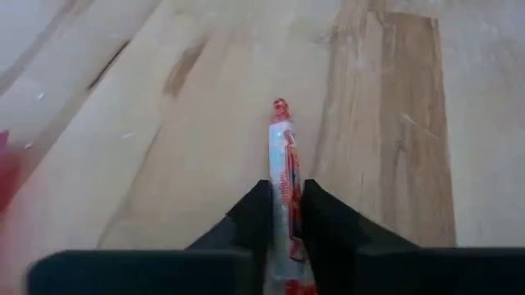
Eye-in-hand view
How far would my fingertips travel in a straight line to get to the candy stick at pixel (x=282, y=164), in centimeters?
The gap is 1.9cm.

